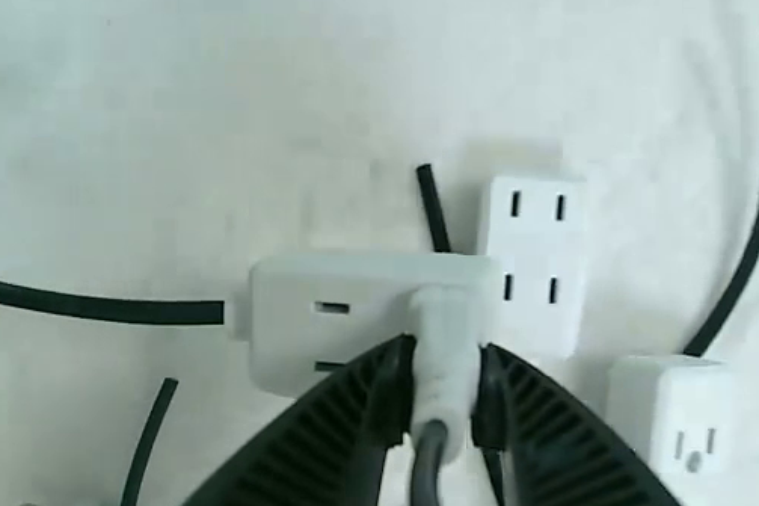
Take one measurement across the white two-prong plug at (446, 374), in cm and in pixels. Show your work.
Physical span ≈ 1.2 cm
Edge pixels: (414, 374), (479, 374)
Span in the image = 479 - 414 = 65 px
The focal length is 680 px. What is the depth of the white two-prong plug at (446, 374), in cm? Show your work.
Depth = focal length * physical span / span in the image = 680 * 1.2 / 65 = 12.6 cm
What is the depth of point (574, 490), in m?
0.093
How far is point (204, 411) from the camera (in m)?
0.204
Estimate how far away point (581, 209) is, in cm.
18.4
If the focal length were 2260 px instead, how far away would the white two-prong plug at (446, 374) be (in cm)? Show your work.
Depth = focal length * physical span / span in the image = 2260 * 1.2 / 65 = 41.7 cm
